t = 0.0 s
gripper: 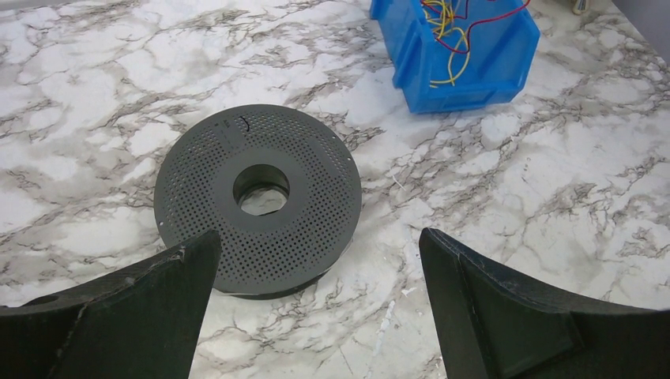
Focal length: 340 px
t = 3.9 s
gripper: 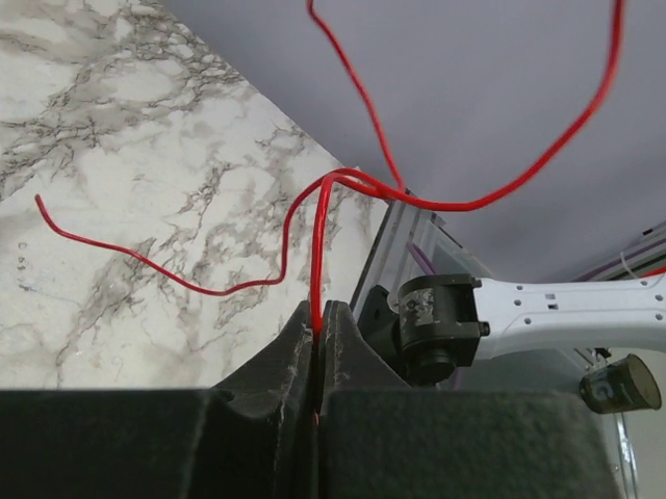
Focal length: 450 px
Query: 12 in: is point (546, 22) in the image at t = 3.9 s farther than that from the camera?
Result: Yes.
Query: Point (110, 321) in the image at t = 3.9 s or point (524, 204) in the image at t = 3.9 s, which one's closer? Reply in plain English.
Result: Point (110, 321) in the image at t = 3.9 s is nearer.
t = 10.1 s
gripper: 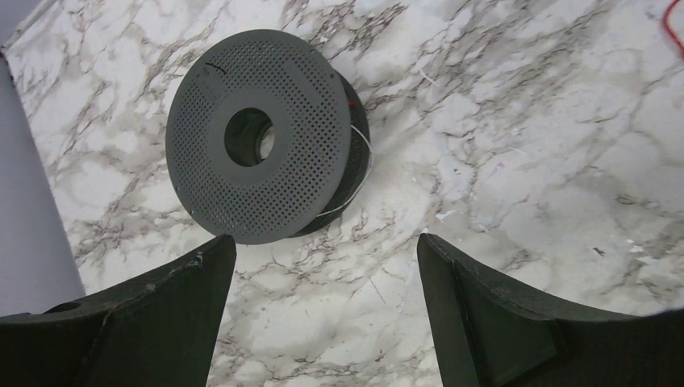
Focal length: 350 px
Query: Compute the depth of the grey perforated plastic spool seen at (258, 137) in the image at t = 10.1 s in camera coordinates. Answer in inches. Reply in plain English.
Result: 15.1 in or so.
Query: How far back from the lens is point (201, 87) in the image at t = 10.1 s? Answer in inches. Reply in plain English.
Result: I'd estimate 13.4 in.
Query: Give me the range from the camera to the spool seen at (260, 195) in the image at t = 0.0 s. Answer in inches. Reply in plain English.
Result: Somewhere near 15.8 in.
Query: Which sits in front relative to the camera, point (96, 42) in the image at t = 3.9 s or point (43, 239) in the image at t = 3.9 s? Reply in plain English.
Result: It looks like point (43, 239) in the image at t = 3.9 s is nearer.
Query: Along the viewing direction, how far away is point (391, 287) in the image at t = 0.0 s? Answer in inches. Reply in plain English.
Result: About 15.1 in.
